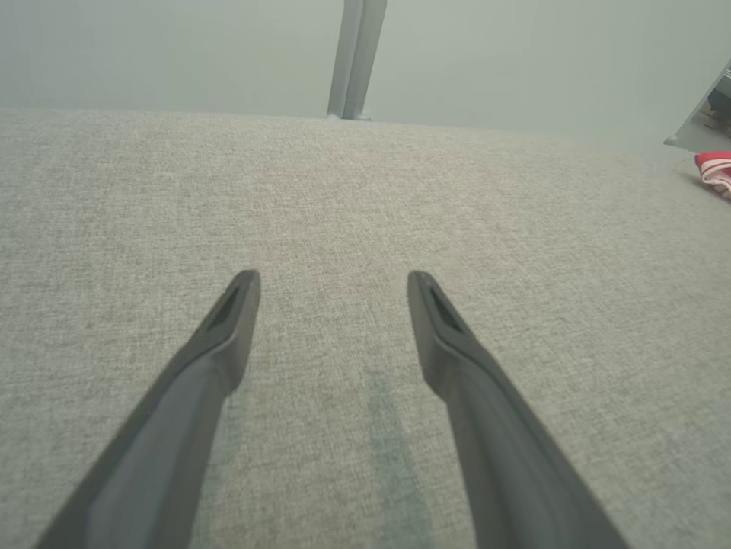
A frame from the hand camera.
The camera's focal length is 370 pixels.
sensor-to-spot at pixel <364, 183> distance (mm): 204
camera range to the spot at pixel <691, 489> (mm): 125
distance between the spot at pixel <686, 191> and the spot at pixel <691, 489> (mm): 281
